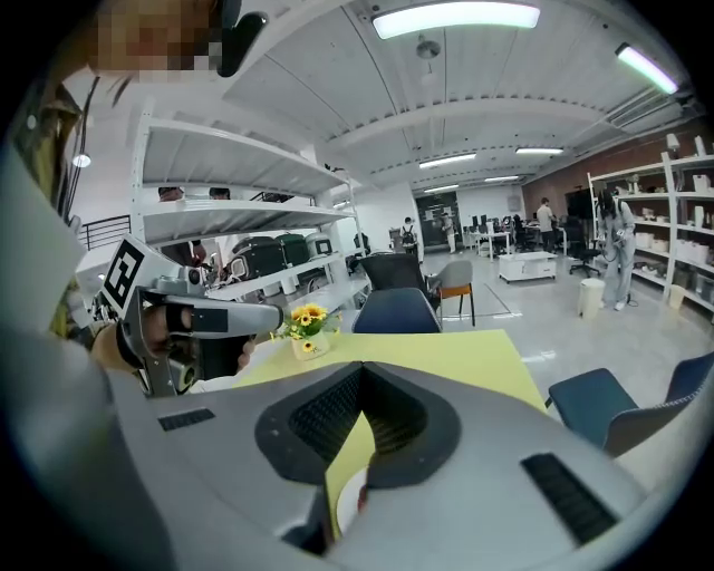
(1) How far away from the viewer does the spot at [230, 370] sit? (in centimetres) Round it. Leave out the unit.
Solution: 15
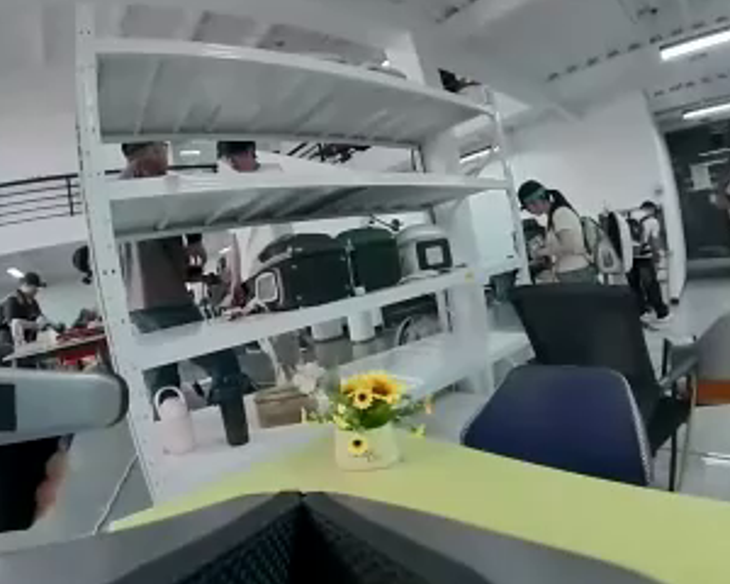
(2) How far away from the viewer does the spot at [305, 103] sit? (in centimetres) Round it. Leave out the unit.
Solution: 148
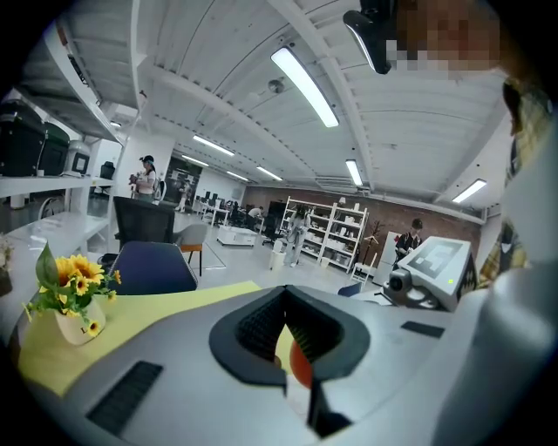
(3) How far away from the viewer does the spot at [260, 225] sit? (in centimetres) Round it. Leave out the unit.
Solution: 490
